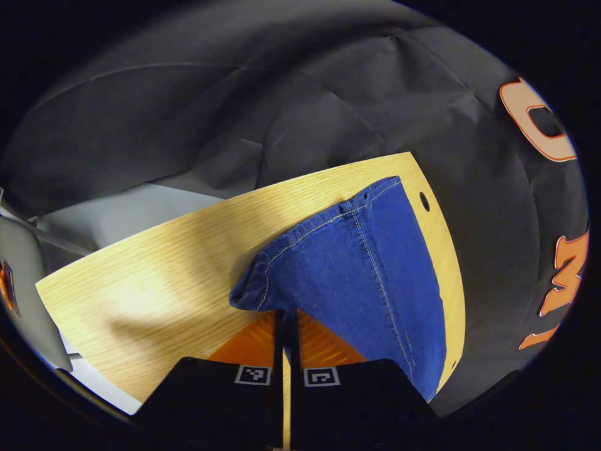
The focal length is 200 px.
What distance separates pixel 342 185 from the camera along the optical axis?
26.0cm

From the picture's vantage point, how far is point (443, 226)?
56.0 cm

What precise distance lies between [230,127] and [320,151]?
0.350 meters

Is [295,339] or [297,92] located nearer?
[295,339]

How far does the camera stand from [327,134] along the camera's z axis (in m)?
0.642

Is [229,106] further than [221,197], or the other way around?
[221,197]

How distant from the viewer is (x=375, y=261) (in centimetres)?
24.0

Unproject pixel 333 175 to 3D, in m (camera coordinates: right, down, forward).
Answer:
(0.045, -0.076, 0.258)

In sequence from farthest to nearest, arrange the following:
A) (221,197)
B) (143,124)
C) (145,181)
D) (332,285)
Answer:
(221,197)
(145,181)
(143,124)
(332,285)

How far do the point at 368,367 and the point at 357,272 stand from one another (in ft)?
0.521

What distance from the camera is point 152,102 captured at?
0.973 feet

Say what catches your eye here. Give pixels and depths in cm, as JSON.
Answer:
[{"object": "blue jeans", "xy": [351, 275], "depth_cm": 20.9}, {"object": "wooden table", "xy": [151, 275], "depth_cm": 10.7}]

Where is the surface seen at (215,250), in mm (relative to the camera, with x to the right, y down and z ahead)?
(-65, 21, 142)

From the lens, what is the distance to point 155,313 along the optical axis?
100 millimetres

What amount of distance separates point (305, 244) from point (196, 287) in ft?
0.345

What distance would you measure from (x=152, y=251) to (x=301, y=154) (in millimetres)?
695

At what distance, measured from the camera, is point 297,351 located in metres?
0.081

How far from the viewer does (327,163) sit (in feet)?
2.394
